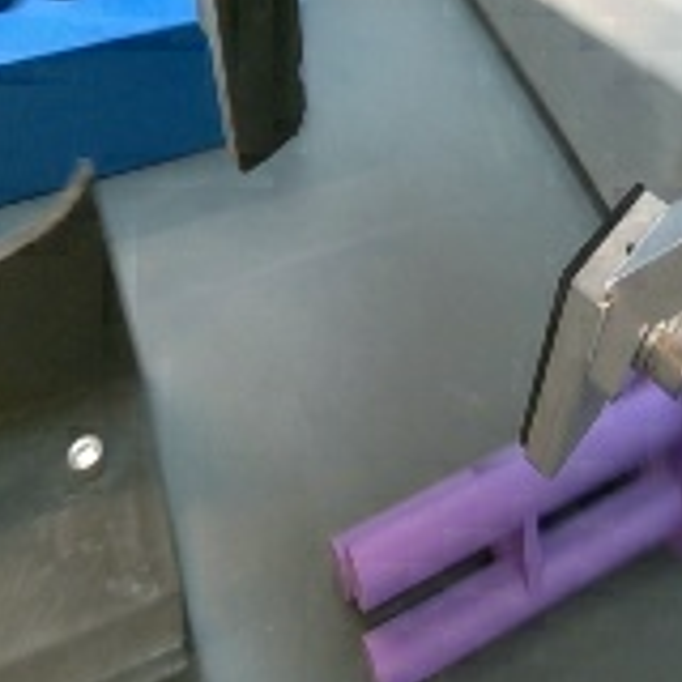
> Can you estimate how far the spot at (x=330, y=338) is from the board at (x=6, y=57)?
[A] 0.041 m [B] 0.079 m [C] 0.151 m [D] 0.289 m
[C]
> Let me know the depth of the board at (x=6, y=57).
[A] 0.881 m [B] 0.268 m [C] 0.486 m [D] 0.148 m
[B]
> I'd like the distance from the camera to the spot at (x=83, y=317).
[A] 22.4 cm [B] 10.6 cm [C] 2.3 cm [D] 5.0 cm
[A]
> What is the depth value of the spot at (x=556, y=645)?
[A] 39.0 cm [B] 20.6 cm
[B]
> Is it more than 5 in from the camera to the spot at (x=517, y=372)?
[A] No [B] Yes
[B]
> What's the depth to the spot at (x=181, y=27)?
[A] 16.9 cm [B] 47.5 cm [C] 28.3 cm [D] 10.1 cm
[C]
